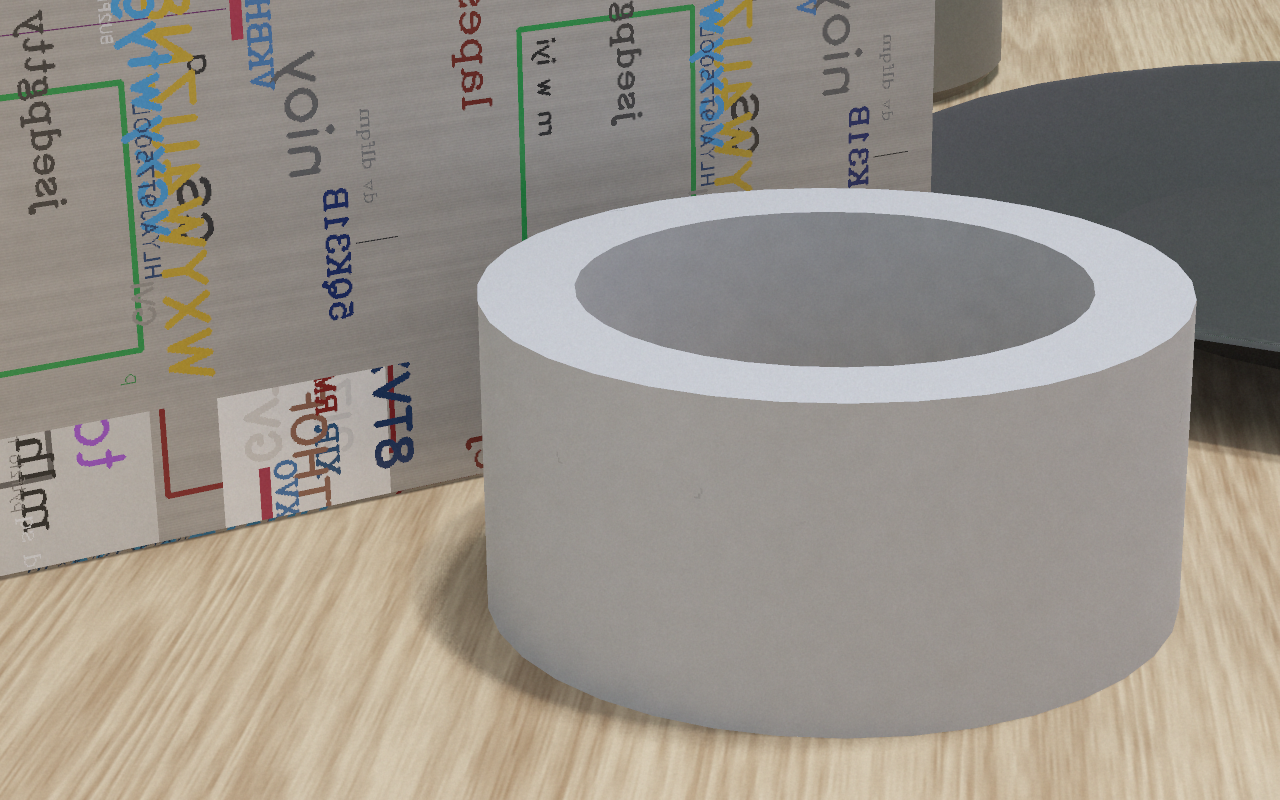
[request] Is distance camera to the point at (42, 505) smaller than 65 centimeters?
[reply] Yes.
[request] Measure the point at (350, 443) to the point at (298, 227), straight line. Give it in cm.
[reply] It comes to 3.8 centimeters.
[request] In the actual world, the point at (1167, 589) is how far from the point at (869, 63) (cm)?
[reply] Around 12.5 centimeters, point to point.
